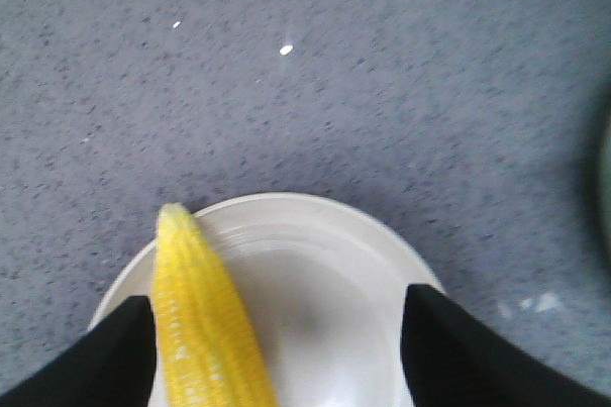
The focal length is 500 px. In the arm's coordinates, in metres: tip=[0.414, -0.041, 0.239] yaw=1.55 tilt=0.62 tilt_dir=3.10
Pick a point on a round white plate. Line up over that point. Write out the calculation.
Round white plate: at (322, 274)
Where the gripper would land: (263, 322)
Offset right in the image ≈ 0.032 m
Offset up in the image ≈ 0.026 m
Image right, in the arm's axes = (cos(yaw), sin(yaw)) = (cos(1.55), sin(1.55)) = (0.021, 1.000)
Image up, in the arm's axes = (-sin(yaw), cos(yaw)) = (-1.000, 0.021)
Move = offset right × image right + offset up × image up = 0.032 × (0.021, 1.000) + 0.026 × (-1.000, 0.021) = (-0.025, 0.033) m
Goal = tip + move = (0.414, -0.041) + (-0.025, 0.033) = (0.389, -0.008) m
Length of the move = √((-0.025)² + 0.033²) = 0.041 m
Lined up already (within 0.02 m)? 0.041 ≥ 0.02, so no
